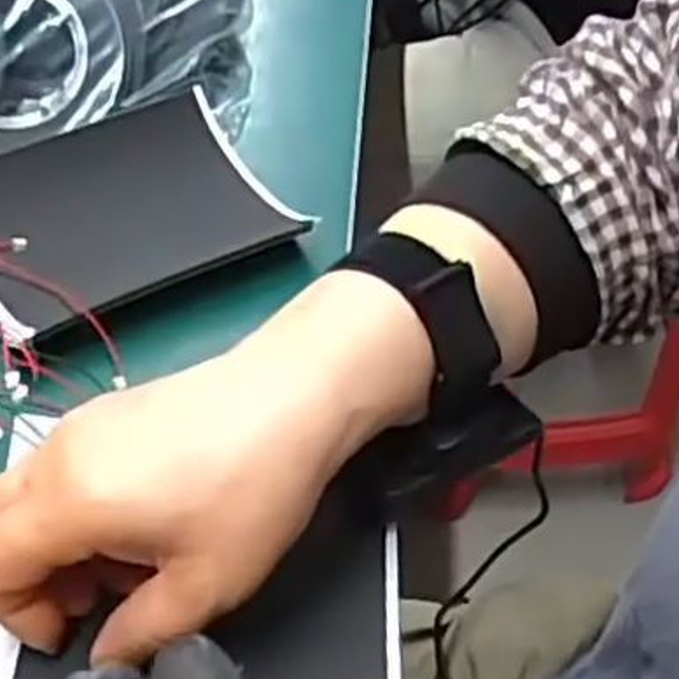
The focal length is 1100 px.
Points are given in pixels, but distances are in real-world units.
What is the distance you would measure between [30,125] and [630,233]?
0.287 meters

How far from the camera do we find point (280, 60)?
60.4 centimetres

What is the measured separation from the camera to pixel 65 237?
45.7 centimetres

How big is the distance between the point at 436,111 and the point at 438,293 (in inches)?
22.47

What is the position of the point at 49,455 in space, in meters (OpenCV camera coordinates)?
(-0.086, 0.035, 0.327)

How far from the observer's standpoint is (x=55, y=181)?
48.5cm

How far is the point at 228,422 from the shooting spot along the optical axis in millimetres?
324

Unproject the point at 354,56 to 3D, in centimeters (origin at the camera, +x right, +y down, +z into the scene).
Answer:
(0.8, -15.6, 61.0)

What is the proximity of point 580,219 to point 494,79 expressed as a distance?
56.6 cm

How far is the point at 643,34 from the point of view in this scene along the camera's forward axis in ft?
1.213

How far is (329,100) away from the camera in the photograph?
1.918 ft

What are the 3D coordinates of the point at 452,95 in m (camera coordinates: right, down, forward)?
(0.091, -0.197, 0.890)

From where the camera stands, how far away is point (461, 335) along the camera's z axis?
34.8 cm

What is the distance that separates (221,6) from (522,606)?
0.339 meters

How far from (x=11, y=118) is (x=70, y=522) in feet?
0.845

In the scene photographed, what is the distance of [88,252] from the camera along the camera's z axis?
1.481 feet

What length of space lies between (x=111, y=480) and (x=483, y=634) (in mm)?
272

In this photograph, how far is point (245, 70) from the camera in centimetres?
58.7
